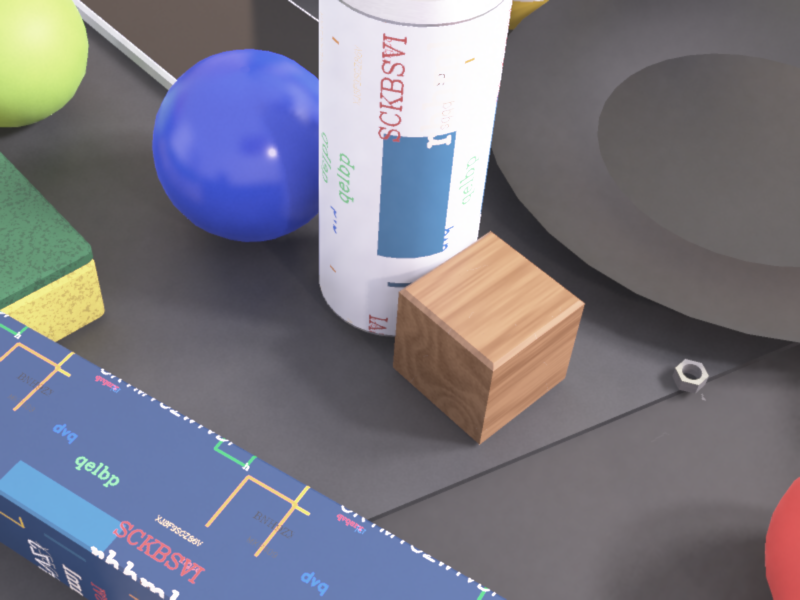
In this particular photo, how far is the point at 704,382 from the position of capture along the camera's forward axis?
1.258 ft

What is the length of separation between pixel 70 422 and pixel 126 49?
0.215 meters

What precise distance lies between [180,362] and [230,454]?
0.242 feet

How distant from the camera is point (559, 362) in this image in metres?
0.370

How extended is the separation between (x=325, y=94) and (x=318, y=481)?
0.117 metres

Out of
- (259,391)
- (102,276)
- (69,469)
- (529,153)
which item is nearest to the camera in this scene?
(69,469)

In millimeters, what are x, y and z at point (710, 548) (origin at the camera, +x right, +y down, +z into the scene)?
(94, 75, 348)

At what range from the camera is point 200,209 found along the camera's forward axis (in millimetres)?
384

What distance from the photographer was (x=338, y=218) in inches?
14.08

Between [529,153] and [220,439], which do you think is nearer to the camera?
[220,439]

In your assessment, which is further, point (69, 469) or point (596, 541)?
point (596, 541)

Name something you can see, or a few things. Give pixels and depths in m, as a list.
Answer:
- block (485, 335): 0.342 m
- ball (241, 145): 0.370 m

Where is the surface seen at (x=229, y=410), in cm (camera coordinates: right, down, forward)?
(-5.5, 3.6, 36.9)

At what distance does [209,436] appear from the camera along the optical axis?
319 mm

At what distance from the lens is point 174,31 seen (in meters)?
0.486

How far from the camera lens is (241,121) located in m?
0.370

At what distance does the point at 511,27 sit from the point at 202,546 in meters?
0.302

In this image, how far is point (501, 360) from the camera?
0.337 m
